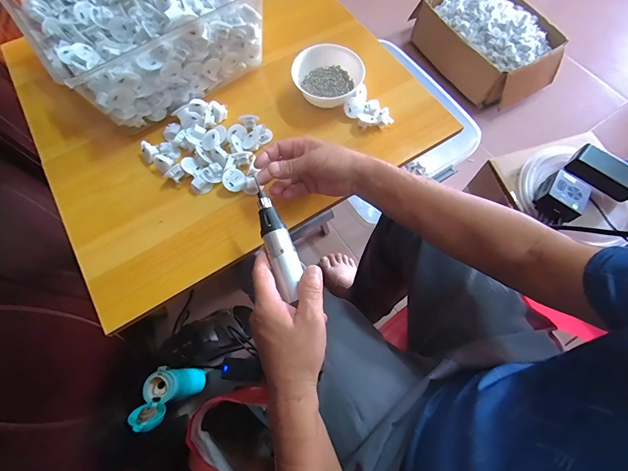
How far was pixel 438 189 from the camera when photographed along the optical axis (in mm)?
403

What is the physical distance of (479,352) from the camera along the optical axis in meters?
0.456

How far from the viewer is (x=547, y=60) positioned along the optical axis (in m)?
0.980

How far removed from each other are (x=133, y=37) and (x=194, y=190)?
0.242m

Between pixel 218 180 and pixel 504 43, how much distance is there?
3.424 ft

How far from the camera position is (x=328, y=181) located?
43.8cm

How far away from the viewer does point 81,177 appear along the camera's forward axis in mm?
498

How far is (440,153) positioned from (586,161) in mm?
387

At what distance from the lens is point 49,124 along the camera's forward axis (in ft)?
1.761

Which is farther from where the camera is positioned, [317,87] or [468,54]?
[468,54]

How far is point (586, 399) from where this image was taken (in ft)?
0.868

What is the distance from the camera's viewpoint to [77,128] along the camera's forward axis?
1.763 feet

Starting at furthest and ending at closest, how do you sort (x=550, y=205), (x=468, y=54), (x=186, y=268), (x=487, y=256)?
(x=468, y=54) → (x=550, y=205) → (x=186, y=268) → (x=487, y=256)

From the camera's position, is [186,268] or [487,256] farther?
[186,268]

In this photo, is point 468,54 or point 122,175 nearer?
point 122,175

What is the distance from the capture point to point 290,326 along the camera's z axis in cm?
31.6

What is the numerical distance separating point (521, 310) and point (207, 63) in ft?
1.945

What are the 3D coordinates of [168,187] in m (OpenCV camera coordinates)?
(-0.215, -0.072, 0.495)

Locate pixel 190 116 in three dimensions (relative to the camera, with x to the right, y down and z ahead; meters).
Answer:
(-0.191, -0.187, 0.513)

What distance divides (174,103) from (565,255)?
570 millimetres

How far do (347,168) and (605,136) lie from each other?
1.184 meters

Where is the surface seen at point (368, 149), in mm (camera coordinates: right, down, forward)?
(90, -143, 533)

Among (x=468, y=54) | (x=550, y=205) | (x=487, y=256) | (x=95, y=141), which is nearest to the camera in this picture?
(x=487, y=256)
